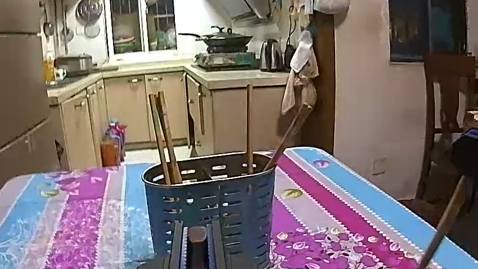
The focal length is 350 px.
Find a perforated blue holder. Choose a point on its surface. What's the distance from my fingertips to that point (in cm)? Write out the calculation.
Where the fingertips would meet: pixel (193, 231), depth ≈ 13.1 cm
Perforated blue holder: pixel (219, 191), depth ≈ 35.6 cm
Ahead = object depth − fingertip depth = 35.6 − 13.1 = 22.5 cm
Right of the fingertips ≈ 2.6 cm
Down from the fingertips ≈ 1.7 cm
Distance = √(ahead² + right² + down²) = √(22.5² + 2.6² + 1.7²) = 22.7 cm
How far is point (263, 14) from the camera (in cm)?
227.0
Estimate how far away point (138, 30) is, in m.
3.599
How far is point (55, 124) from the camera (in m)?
1.759
